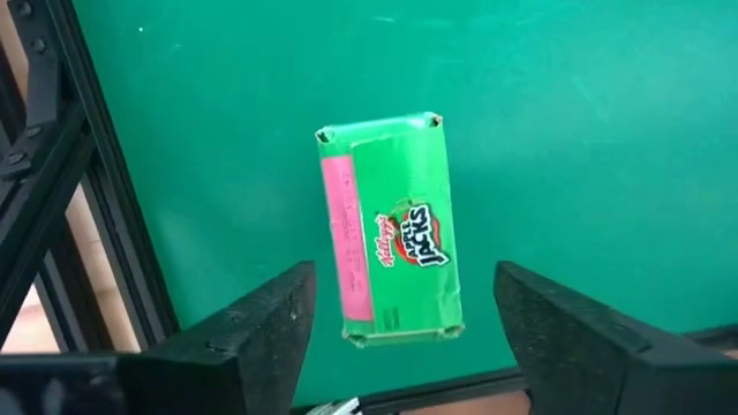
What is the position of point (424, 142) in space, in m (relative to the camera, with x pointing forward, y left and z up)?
(0.121, -0.017, 0.022)

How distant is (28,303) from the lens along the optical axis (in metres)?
0.27

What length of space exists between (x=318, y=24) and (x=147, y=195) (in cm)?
16.8

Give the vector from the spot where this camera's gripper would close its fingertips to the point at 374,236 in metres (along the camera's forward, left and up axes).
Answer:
(0.018, 0.009, 0.010)

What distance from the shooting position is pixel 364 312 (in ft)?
0.44

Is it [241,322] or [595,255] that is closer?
[241,322]

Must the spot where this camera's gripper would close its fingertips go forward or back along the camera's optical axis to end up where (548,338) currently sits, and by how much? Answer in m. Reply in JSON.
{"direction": "back", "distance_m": 0.031}

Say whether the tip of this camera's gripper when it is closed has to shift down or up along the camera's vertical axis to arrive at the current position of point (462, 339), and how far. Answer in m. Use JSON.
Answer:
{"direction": "down", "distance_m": 0.075}

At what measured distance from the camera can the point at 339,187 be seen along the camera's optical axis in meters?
0.13

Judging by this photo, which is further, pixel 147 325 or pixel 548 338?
pixel 147 325

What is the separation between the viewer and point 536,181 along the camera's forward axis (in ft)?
0.81

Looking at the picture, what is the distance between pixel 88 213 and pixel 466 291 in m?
0.27

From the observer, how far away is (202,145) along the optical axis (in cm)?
25.6

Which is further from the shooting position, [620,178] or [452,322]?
[620,178]

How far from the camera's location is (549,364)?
79 mm

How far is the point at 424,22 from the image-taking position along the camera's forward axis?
0.762ft

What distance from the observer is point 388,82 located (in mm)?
240

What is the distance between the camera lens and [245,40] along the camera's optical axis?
0.24 m

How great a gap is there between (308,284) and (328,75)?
0.18m

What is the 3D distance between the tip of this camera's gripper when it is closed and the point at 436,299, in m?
0.03

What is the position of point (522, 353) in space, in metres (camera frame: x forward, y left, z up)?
(0.090, -0.036, -0.034)

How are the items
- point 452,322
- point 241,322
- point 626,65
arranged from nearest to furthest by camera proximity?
point 241,322 < point 452,322 < point 626,65

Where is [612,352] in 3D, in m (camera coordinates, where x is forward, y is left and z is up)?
(0.061, -0.040, -0.023)

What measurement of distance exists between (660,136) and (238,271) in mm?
300

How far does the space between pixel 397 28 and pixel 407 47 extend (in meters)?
0.01

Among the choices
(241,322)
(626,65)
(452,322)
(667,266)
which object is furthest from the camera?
(667,266)

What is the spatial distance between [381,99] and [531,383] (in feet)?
0.64
